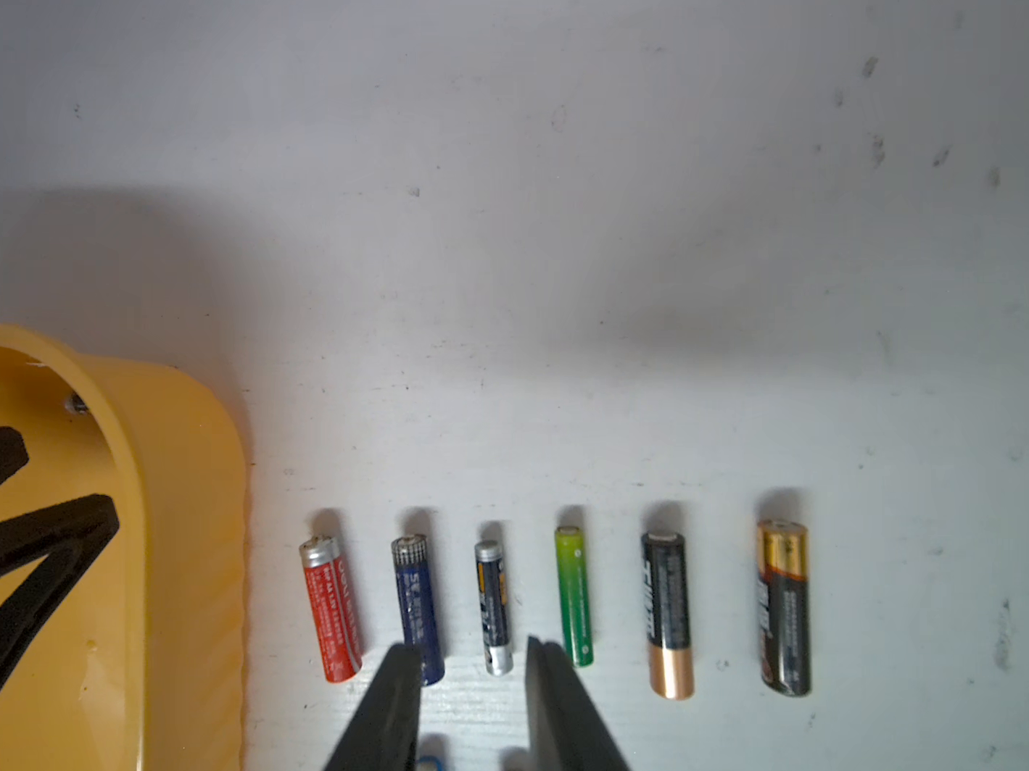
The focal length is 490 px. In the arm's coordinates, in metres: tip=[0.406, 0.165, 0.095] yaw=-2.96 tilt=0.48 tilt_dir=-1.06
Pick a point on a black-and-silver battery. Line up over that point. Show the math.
Black-and-silver battery: at (489, 548)
Where the gripper would land: (505, 541)
Gap right in the picture: about -0.005 m
Gap up in the picture: about -0.001 m
Picture right, in the arm's axes = (cos(yaw), sin(yaw)) = (cos(-2.96), sin(-2.96)) = (-0.984, -0.181)
Picture up, in the arm's axes = (-sin(yaw), cos(yaw)) = (0.181, -0.984)
Move = gap right * picture right + gap up * picture up = -0.005 * (-0.984, -0.181) + (-0.001) * (0.181, -0.984) = (0.005, 0.002) m
New position = tip + move = (0.406, 0.165) + (0.005, 0.002) = (0.411, 0.167) m
Length of the move = sqrt(0.005^2 + 0.002^2) = 0.005 m
Lined up to begin with (within 0.02 m)? 0.005 < 0.02, so yes
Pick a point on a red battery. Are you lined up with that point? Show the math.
Red battery: at (324, 567)
Where the gripper would land: (505, 541)
Gap right in the picture: about -0.064 m
Gap up in the picture: about -0.010 m
Picture right, in the arm's axes = (cos(yaw), sin(yaw)) = (cos(-2.96), sin(-2.96)) = (-0.984, -0.181)
Picture up, in the arm's axes = (-sin(yaw), cos(yaw)) = (0.181, -0.984)
Move = gap right * picture right + gap up * picture up = -0.064 * (-0.984, -0.181) + (-0.010) * (0.181, -0.984) = (0.061, 0.021) m
New position = tip + move = (0.406, 0.165) + (0.061, 0.021) = (0.467, 0.186) m
Length of the move = sqrt(0.061^2 + 0.021^2) = 0.065 m
Lined up (within 0.02 m)? 0.065 >= 0.02, so no
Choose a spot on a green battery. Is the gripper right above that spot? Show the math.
Green battery: at (565, 536)
Where the gripper would land: (505, 541)
Gap right in the picture: about 0.021 m
Gap up in the picture: about 0.005 m
Picture right, in the arm's axes = (cos(yaw), sin(yaw)) = (cos(-2.96), sin(-2.96)) = (-0.984, -0.181)
Picture up, in the arm's axes = (-sin(yaw), cos(yaw)) = (0.181, -0.984)
Move = gap right * picture right + gap up * picture up = 0.021 * (-0.984, -0.181) + 0.005 * (0.181, -0.984) = (-0.020, -0.009) m
New position = tip + move = (0.406, 0.165) + (-0.020, -0.009) = (0.386, 0.156) m
Length of the move = sqrt((-0.020)^2 + (-0.009)^2) = 0.022 m
Lined up (within 0.02 m)? 0.022 >= 0.02, so no
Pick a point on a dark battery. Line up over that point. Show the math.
Dark battery: at (783, 564)
Where the gripper would land: (505, 541)
Gap right in the picture: about 0.087 m
Gap up in the picture: about 0.001 m
Picture right, in the arm's axes = (cos(yaw), sin(yaw)) = (cos(-2.96), sin(-2.96)) = (-0.984, -0.181)
Picture up, in the arm's axes = (-sin(yaw), cos(yaw)) = (0.181, -0.984)
Move = gap right * picture right + gap up * picture up = 0.087 * (-0.984, -0.181) + 0.001 * (0.181, -0.984) = (-0.085, -0.017) m
New position = tip + move = (0.406, 0.165) + (-0.085, -0.017) = (0.321, 0.148) m
Length of the move = sqrt((-0.085)^2 + (-0.017)^2) = 0.087 m
Lined up to begin with (within 0.02 m)? 0.087 >= 0.02, so no
